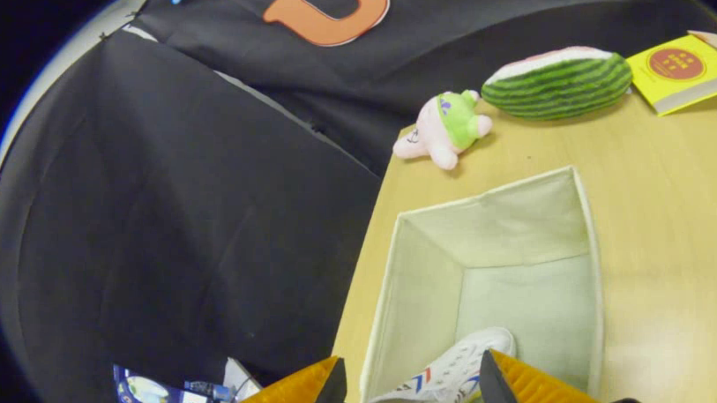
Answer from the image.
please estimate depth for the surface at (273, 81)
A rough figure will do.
89 cm
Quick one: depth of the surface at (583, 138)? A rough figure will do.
38 cm
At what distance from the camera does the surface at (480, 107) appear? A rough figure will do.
67 cm
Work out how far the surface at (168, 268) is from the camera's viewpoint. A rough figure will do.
74 cm
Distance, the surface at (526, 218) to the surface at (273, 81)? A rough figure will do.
93 cm
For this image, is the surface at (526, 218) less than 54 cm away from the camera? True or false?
true
